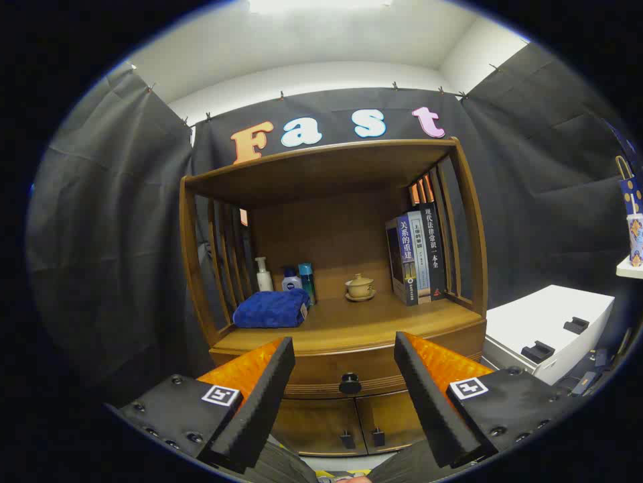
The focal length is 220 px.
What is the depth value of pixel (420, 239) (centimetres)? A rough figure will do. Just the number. 52
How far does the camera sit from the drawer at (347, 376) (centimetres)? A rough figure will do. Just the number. 33
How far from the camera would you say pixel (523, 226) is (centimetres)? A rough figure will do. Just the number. 88
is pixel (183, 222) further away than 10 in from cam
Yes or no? Yes
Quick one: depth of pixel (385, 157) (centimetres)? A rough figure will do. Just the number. 44
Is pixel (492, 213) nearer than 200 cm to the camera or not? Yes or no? Yes
